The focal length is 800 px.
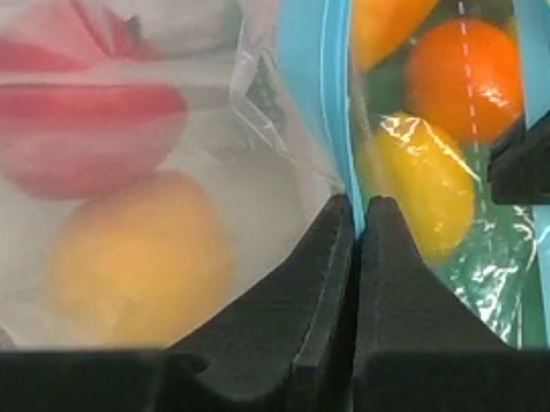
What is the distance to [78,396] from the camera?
0.113ft

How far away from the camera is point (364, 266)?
108 mm

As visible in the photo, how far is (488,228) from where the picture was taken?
229mm

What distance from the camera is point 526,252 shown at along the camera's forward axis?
0.223m
